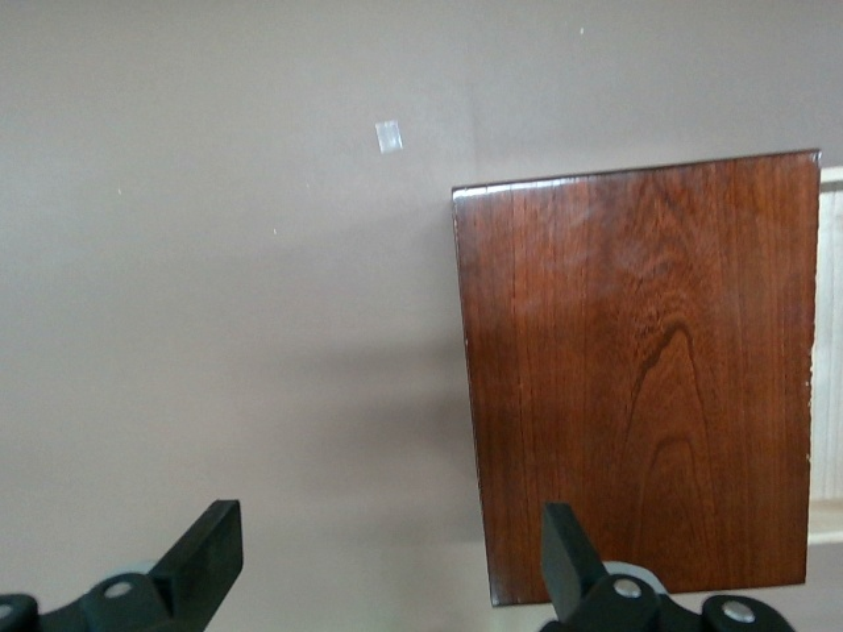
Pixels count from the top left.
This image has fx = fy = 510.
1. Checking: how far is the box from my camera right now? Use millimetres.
380 mm
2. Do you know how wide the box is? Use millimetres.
253 mm
